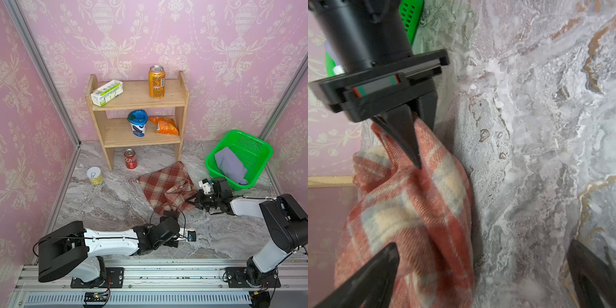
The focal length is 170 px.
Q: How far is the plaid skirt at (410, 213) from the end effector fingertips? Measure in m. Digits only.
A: 0.079
